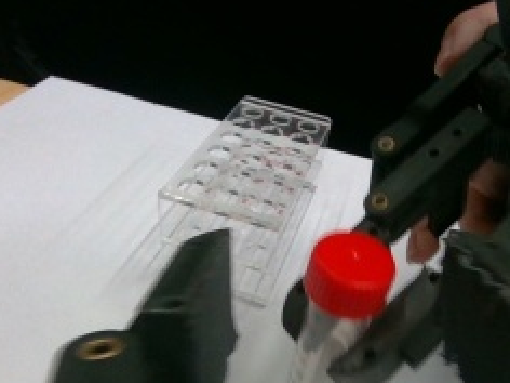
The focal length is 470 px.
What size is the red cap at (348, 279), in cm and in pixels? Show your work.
Actual size ~ 2.2 cm
Edge pixels: (336, 315), (363, 235)
Size in the image = sqrt((363 - 336)**2 + (315 - 235)**2) = 84 px
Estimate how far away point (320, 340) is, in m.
0.124
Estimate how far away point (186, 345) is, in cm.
7.8
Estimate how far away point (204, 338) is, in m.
0.083
